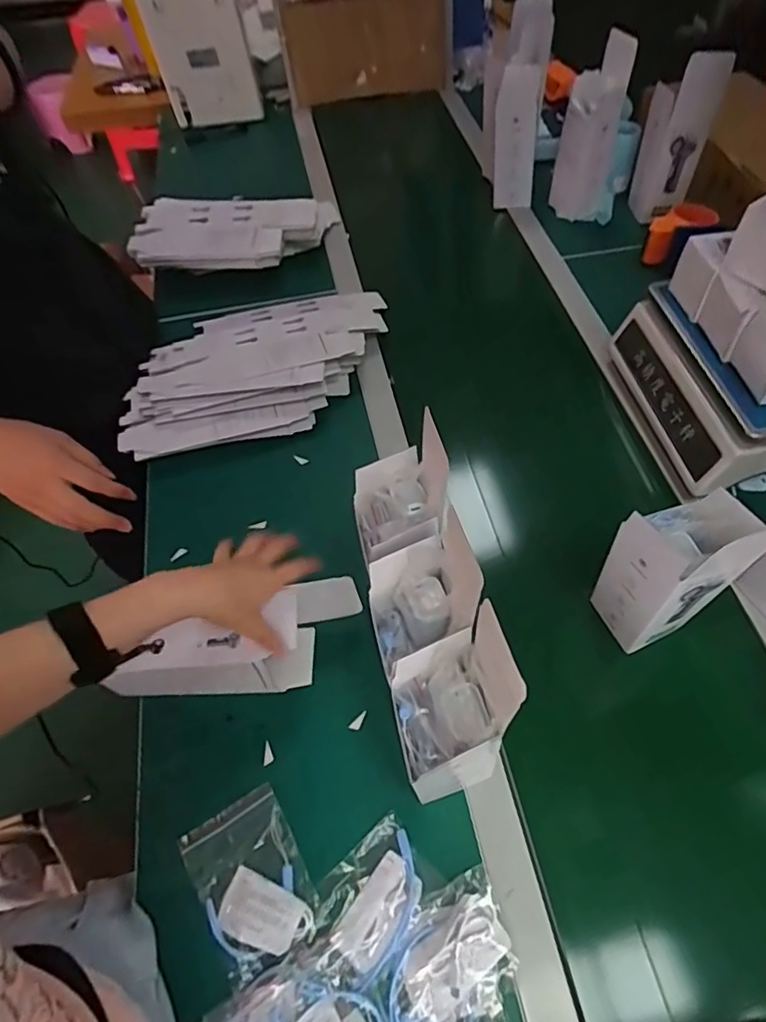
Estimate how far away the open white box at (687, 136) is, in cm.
94.7
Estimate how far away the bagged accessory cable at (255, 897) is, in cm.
48.1
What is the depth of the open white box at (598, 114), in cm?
95.3
